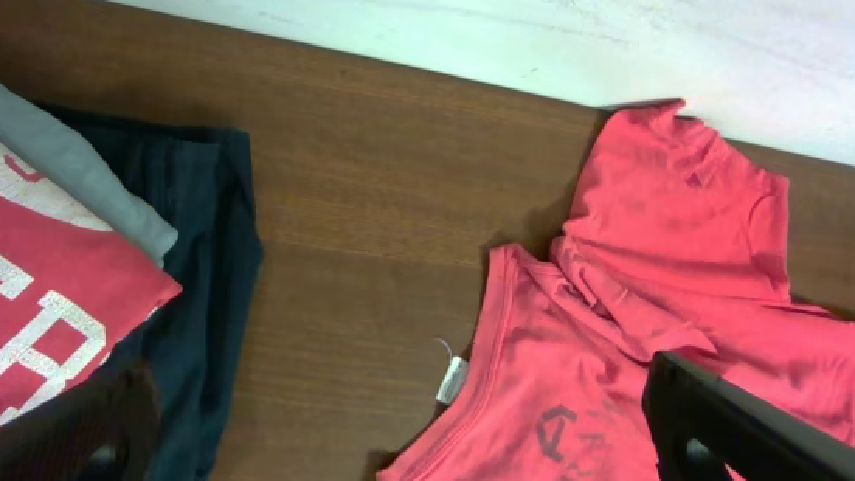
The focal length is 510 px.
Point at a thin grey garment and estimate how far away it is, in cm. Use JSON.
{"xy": [39, 138], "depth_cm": 24.5}
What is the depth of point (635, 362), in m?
0.37
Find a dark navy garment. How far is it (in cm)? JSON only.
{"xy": [180, 168], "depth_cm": 28.6}
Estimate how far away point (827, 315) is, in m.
0.42
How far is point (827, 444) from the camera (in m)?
0.06
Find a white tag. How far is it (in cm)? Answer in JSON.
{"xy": [453, 380], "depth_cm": 35.0}
